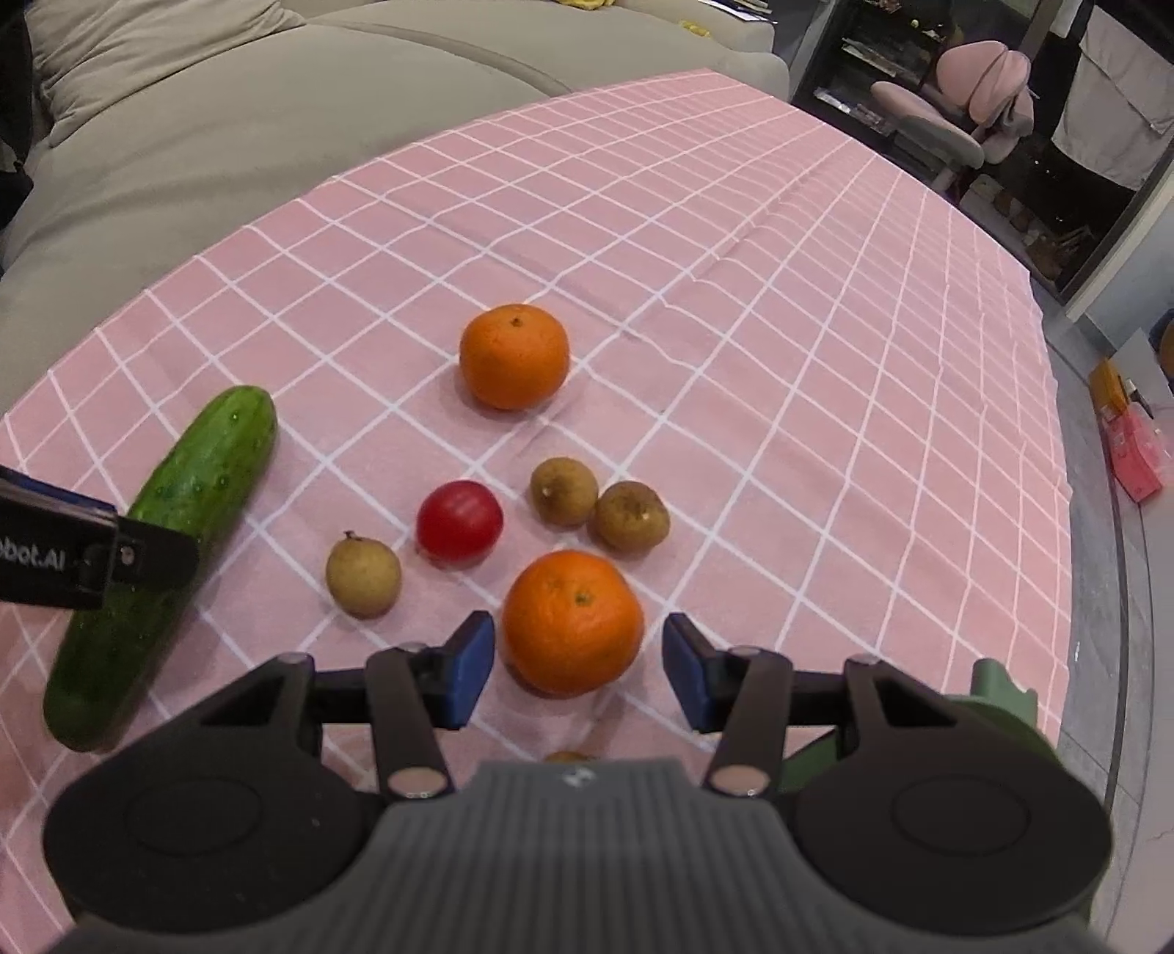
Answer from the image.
Query: Measure how far the grey sofa seen at [221, 133] and the cucumber seen at [213, 456] are from each other. I need it in mm. Just the number.
Result: 407
Query: In this image, is the red tomato seen at [461, 522] narrower than 20 mm? (yes/no)
Result: No.
Query: Which is closer: the cucumber seen at [213, 456], the grey sofa seen at [221, 133]?
Result: cucumber
